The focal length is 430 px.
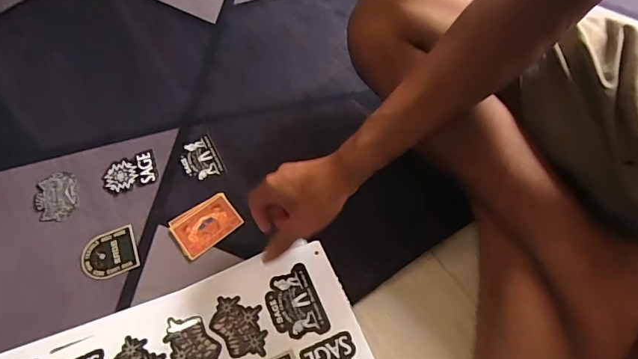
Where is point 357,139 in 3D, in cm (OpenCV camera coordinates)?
(3.6, -3.8, 40.7)

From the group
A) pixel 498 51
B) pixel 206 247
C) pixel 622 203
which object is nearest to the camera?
pixel 498 51

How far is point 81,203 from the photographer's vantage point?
1.862ft

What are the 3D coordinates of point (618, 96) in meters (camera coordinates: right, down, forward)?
(0.294, -0.082, 0.428)

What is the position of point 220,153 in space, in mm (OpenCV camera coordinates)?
(-140, -37, 604)

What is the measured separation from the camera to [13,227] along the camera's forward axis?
553mm

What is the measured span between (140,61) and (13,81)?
0.646ft

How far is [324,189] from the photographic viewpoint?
16.08 inches

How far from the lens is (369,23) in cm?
48.1

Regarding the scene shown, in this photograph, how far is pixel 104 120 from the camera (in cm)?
61.5

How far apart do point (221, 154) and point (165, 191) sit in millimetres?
91

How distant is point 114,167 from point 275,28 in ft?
1.09

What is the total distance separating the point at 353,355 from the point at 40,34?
69.6cm

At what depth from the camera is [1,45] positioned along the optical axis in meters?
0.69

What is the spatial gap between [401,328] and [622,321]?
21.4cm

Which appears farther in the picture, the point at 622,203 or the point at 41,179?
the point at 41,179

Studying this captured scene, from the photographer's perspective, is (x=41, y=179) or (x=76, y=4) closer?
(x=41, y=179)

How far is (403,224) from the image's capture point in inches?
22.48

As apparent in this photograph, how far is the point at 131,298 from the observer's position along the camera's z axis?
0.51 m

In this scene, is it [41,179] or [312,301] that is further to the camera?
[41,179]

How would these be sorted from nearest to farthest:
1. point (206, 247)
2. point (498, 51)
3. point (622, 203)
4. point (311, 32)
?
point (498, 51), point (622, 203), point (206, 247), point (311, 32)

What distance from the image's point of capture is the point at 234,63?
669mm

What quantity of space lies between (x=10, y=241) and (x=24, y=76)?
0.27m
